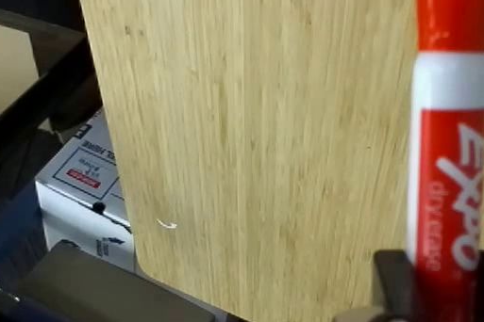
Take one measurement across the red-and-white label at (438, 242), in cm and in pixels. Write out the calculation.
True size ≈ 1.4 cm
Edges: (416, 241), (478, 244)
Size in the image = √((478 - 416)² + (244 - 241)²) = 62 px
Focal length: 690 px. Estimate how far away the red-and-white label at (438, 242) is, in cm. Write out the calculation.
Depth = focal length · true size / size in the image = 690 · 1.4 / 62 = 15.6 cm
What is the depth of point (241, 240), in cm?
71.8
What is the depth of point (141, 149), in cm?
67.8
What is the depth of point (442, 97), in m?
0.143
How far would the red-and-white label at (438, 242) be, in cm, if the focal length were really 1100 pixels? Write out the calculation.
Depth = focal length · true size / size in the image = 1100 · 1.4 / 62 = 24.8 cm
